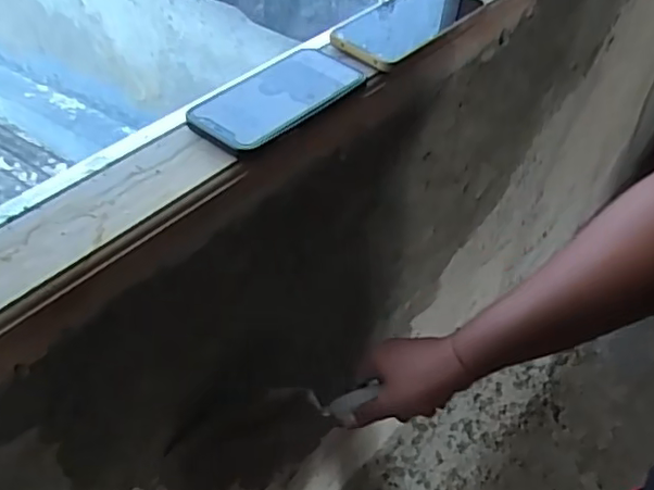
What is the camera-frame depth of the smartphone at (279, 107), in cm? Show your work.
Opposite edges: (205, 138), (349, 59)
Real size parallel to the image plane ≈ 13.9 cm
Size in pixels = √((349 − 205)² + (138 − 59)²) = 164 px
Focal length ≈ 630 px
Depth = focal length × real size / size in pixels = 630 × 13.9 / 164 = 53.4 cm
